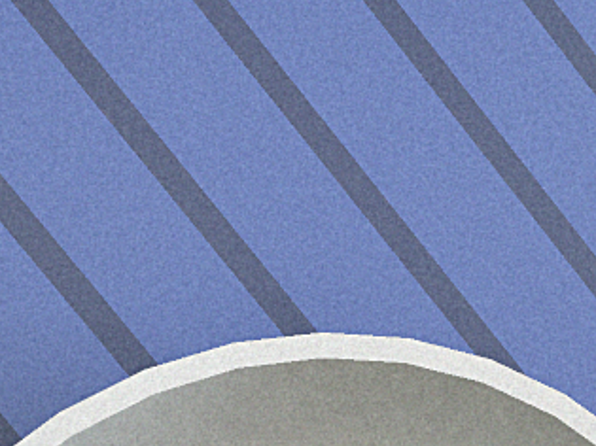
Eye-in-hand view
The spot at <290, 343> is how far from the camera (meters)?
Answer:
0.133 m from the camera.
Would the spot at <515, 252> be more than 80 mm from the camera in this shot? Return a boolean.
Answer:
true
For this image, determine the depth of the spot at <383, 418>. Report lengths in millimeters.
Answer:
Its depth is about 157 mm.
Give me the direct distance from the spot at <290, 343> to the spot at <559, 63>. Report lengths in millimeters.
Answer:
About 82 mm.
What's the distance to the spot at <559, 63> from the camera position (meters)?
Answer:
0.188 m or so.
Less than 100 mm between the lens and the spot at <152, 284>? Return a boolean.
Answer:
false
